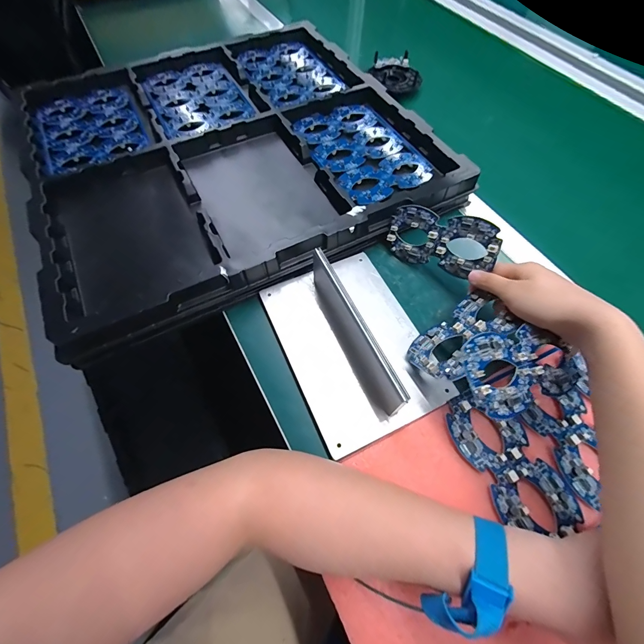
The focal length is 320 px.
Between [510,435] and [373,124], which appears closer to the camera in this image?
[510,435]

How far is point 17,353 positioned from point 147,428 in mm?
837

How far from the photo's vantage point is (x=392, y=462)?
283mm

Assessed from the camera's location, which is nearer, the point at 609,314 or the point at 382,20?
the point at 609,314

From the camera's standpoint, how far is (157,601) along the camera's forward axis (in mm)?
189

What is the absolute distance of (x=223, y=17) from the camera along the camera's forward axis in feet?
2.672

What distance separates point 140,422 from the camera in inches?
24.15

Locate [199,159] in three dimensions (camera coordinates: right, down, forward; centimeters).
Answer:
(-17.8, -23.7, 46.2)

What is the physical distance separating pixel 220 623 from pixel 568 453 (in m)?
0.441

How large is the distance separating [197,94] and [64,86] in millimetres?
214

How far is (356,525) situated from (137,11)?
44.86 inches

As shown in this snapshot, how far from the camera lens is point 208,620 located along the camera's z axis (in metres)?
0.393

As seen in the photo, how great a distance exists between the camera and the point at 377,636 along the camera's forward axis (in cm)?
23.2

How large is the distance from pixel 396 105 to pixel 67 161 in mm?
481

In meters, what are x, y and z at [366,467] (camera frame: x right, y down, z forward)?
(0.040, 0.130, 0.283)

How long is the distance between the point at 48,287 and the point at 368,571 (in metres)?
0.391

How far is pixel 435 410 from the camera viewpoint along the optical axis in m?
0.307

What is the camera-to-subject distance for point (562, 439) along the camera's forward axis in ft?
0.947

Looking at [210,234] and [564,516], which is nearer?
[564,516]

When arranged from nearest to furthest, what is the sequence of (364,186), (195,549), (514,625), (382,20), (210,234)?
1. (195,549)
2. (514,625)
3. (210,234)
4. (364,186)
5. (382,20)

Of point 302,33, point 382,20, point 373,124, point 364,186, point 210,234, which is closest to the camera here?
point 210,234

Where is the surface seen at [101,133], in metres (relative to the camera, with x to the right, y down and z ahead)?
(-0.330, -0.282, 0.475)

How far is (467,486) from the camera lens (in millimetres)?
277
